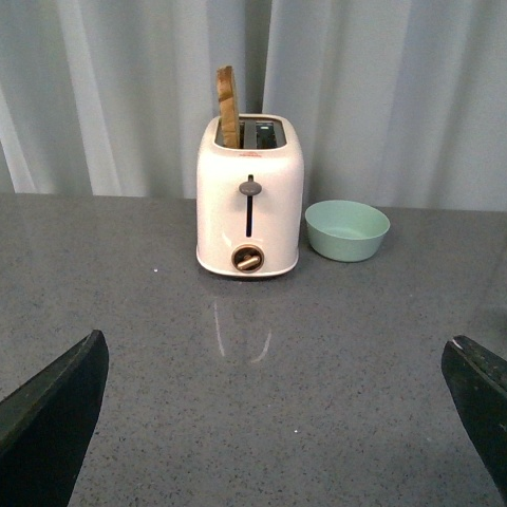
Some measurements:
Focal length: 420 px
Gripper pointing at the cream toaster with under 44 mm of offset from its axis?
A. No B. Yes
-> A
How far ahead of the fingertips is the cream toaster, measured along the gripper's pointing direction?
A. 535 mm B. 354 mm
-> B
